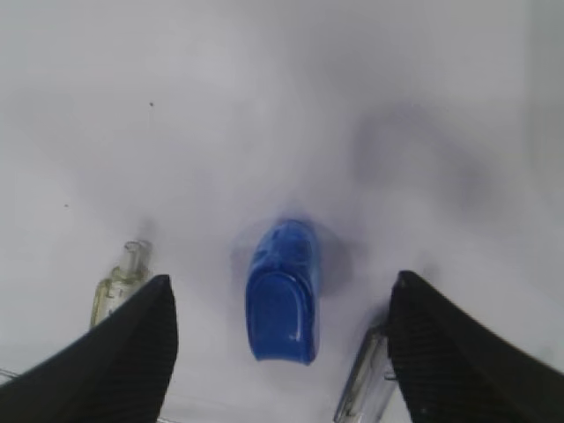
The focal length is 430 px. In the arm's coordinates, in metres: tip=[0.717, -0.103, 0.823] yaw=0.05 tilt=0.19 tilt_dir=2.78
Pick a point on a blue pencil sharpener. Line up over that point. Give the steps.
Blue pencil sharpener: pixel (284, 302)
Spot straight below the gripper: (280, 285)
Offset right in the image ≈ 0.002 m
Offset up in the image ≈ 0.000 m
Image right, in the arm's axes = (cos(yaw), sin(yaw)) = (cos(0.05), sin(0.05)) = (0.999, 0.050)
Image up, in the arm's axes = (-sin(yaw), cos(yaw)) = (-0.050, 0.999)
Move = offset right × image right + offset up × image up = 0.002 × (0.999, 0.050) + 0.000 × (-0.050, 0.999) = (0.002, 0.000) m
New position = tip + move = (0.717, -0.103) + (0.002, 0.000) = (0.719, -0.103) m
Distance to move = √(0.002² + 0.000²) = 0.002 m
Lined up already (within 0.02 m)? 0.002 < 0.02, so yes
